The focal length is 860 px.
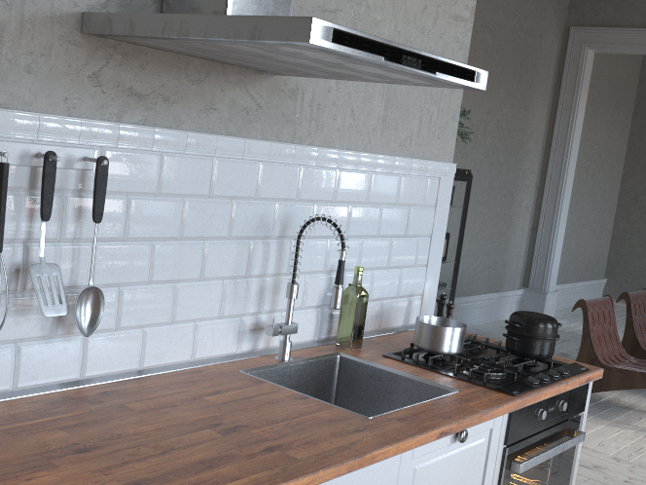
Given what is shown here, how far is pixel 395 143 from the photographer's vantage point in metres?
3.19

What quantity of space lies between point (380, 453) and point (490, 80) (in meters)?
6.16

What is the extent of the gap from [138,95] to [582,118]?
7216mm

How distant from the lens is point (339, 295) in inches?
99.8

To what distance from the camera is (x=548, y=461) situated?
2882 mm

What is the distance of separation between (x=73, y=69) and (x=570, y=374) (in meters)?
1.89

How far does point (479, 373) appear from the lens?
2755 millimetres

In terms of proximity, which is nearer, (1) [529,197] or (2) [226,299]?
(2) [226,299]

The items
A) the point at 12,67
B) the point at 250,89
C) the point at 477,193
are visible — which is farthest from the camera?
the point at 477,193

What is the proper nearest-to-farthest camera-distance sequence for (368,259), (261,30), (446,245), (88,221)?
(261,30)
(88,221)
(368,259)
(446,245)

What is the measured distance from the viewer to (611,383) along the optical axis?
5646mm

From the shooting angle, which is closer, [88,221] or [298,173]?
[88,221]

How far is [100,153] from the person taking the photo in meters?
2.14

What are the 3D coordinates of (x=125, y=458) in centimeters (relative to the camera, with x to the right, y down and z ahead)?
(-40, 44, 175)

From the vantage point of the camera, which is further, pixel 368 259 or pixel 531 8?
pixel 531 8

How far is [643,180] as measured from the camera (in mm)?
10500

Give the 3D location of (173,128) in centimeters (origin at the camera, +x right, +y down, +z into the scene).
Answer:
(-41, -31, 235)

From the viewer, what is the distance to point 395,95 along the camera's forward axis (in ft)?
10.3

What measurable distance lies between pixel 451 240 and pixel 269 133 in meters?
3.91

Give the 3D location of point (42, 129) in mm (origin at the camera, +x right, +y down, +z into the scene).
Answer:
(-643, -259, 1990)

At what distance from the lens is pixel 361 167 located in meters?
2.98

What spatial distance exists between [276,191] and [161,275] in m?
0.49

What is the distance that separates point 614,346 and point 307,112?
3.99 metres
